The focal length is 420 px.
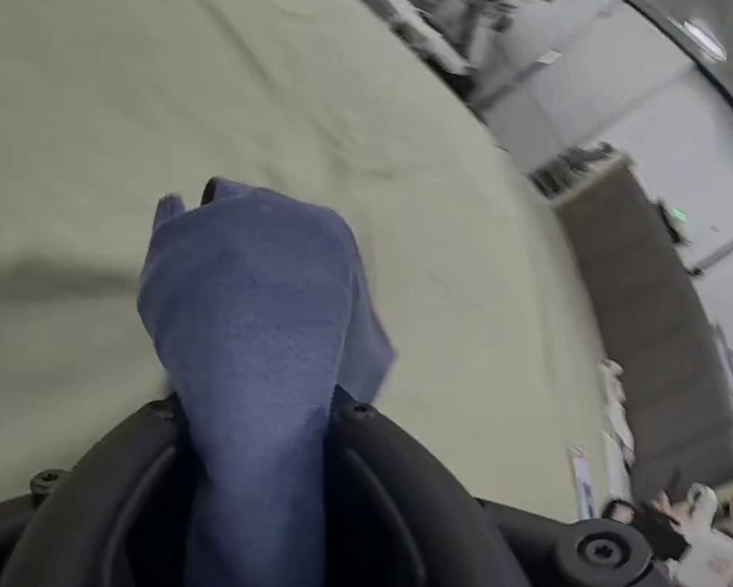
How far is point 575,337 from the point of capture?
3.013 feet

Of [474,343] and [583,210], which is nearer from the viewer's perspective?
[474,343]

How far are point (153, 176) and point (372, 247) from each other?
21.6 centimetres

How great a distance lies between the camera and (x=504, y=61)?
141.20 inches

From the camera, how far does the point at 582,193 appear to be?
4.921 feet

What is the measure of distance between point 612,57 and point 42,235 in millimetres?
3766

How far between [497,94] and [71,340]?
408.1 centimetres

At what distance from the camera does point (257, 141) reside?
1.079 feet

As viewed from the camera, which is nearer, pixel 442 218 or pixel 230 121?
pixel 230 121

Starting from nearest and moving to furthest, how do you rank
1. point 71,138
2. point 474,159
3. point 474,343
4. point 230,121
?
point 71,138
point 230,121
point 474,343
point 474,159

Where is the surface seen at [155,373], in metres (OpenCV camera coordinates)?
(-0.105, 0.045, 0.196)

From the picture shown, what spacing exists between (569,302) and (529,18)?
3.806 m

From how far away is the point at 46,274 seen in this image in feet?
0.537

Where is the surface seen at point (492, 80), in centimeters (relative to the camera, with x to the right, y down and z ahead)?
(130.5, -195.5, 363.1)

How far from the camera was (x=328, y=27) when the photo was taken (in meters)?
0.600

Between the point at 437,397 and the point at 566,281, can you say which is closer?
the point at 437,397

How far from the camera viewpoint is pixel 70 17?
214mm

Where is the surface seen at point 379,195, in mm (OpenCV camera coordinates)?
(15, -106, 453)

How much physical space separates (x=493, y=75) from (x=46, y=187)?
426.4 centimetres

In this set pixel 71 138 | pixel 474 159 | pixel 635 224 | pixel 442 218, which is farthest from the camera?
pixel 635 224

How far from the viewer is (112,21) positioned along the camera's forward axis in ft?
0.814

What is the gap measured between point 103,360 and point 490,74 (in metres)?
4.329

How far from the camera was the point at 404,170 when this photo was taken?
0.536 meters
